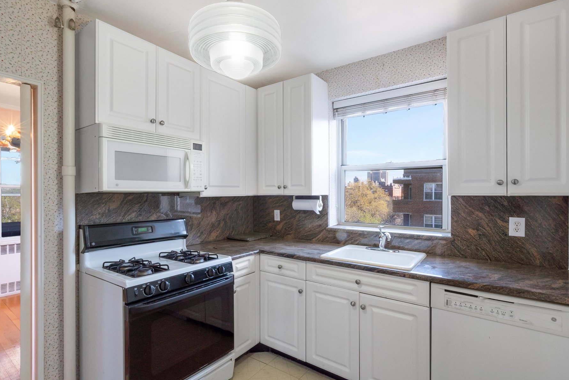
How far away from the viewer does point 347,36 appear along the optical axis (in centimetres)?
215

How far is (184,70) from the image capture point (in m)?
2.17

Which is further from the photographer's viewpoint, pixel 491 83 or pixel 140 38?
pixel 140 38

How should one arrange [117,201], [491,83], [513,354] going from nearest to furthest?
[513,354], [491,83], [117,201]

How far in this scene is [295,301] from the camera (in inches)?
85.7

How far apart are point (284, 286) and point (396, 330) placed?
85cm

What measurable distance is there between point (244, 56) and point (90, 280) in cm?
156

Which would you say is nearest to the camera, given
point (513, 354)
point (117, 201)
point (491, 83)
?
point (513, 354)

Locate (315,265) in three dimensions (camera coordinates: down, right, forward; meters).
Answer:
(0.54, 0.22, 2.07)

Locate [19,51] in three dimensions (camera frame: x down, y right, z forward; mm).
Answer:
(-786, -1502, 1678)

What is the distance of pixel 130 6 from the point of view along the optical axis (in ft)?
6.01

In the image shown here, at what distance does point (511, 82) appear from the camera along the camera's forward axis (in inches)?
64.3

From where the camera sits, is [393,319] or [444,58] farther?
[444,58]

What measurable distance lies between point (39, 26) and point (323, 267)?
7.56 ft

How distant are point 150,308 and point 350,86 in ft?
7.54

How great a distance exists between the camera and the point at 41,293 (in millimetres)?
1733

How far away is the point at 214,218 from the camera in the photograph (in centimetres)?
281

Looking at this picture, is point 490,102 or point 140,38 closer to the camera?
point 490,102

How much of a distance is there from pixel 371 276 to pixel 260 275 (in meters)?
0.93

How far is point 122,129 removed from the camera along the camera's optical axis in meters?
1.75

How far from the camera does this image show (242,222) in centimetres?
312

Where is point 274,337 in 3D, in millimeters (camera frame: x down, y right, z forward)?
(1162, -75, 2299)

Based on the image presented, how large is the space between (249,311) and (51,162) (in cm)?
168
